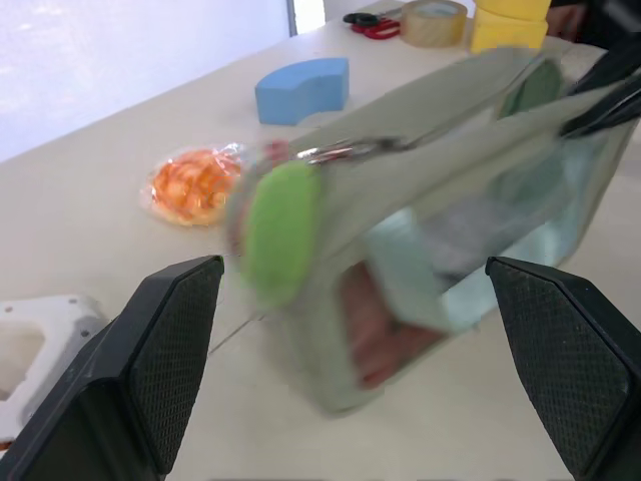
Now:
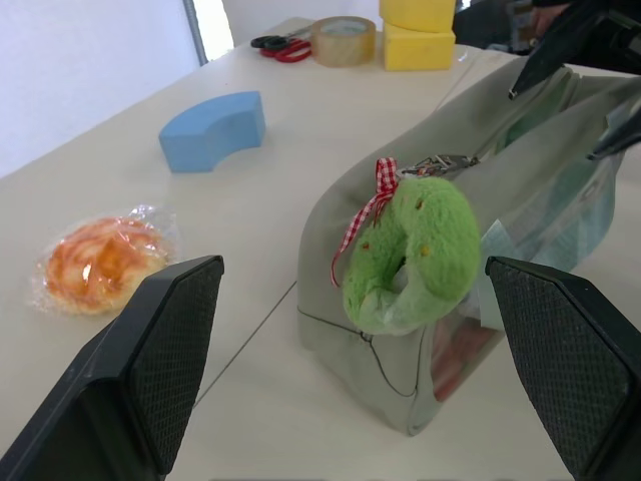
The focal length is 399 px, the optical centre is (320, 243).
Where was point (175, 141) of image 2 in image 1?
[268, 94]
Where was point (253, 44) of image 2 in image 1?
[346, 19]
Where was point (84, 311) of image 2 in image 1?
[180, 221]
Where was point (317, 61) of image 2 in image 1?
[404, 40]
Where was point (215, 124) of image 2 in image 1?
[306, 83]
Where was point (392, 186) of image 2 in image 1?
moved
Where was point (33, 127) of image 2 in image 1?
[141, 76]
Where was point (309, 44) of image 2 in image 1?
[399, 24]
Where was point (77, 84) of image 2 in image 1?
[182, 42]
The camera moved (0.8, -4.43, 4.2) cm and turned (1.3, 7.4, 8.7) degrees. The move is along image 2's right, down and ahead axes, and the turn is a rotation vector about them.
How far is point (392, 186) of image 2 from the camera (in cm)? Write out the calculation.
Same point in image 1: it moved, so can't triangulate
Depth ≈ 15.6 cm
